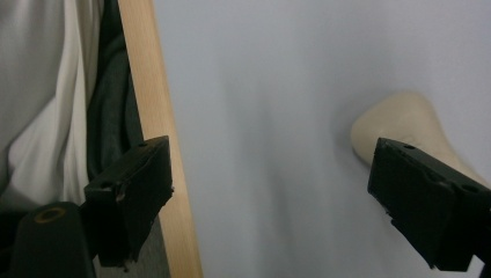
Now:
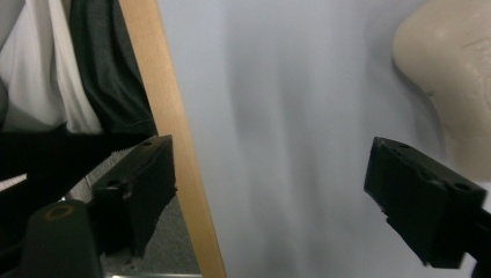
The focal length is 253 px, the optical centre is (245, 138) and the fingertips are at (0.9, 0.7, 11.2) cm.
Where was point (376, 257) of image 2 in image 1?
out of view
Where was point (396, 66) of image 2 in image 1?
[356, 152]
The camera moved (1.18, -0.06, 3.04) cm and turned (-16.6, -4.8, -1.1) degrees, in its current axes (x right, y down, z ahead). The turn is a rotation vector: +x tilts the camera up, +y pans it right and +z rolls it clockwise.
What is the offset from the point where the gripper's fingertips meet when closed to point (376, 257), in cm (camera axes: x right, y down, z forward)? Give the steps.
In image 1: out of view, so can't triangulate
Estimated depth ≈ 17.3 cm
Right of the camera ≈ 9.1 cm
Down from the camera ≈ 8.2 cm
Offset = (right, down, depth) − fingertips = (9.1, 8.2, 17.3) − (0.9, 0.7, 11.2) = (8.2, 7.5, 6.1) cm
Between the fingers? no
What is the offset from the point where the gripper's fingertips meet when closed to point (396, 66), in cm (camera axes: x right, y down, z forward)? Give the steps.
In image 1: (356, 152)
Lens distortion: small
Corrected for the turn = (356, 152) rotated by (16.6, 4.8, 1.1) degrees = (386, 79)
Parallax in y = 79 − 66 = 13 px
Pixels from centre = 79 − 138 = -59 px
Depth = (focal length × move down − pixels from centre × move ahead) / parallax = (253 × (-0.06) − (-59) × 3.04) / 13 = (-15.18 − (-179.36)) / 13 = 164.18 / 13 = 12.6 cm
Right of the camera = (x − centre x) × depth / focal length = (396 − 245) × 12.6 / 253 = 7.5 cm
Down from the camera = (y − centre y) × depth / focal length = (66 − 138) × 12.6 / 253 = -3.6 cm
Offset = (right, down, depth) − fingertips = (7.5, -3.6, 12.6) − (0.9, 0.7, 11.2) = (6.6, -4.3, 1.4) cm
Between the fingers? no
